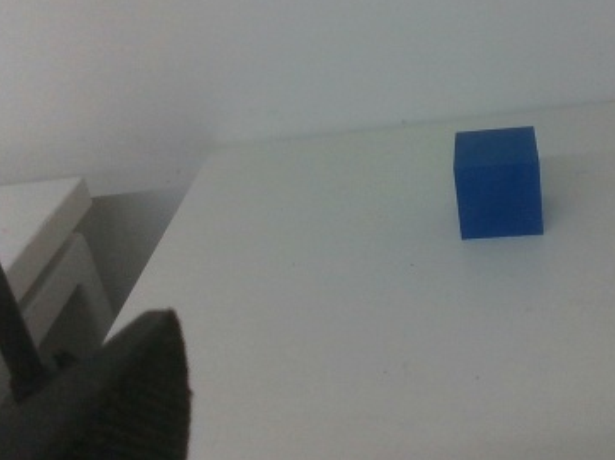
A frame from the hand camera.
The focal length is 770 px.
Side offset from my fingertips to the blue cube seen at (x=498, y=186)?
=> Right 5.3 centimetres.
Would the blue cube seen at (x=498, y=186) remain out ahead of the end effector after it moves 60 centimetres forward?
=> No.
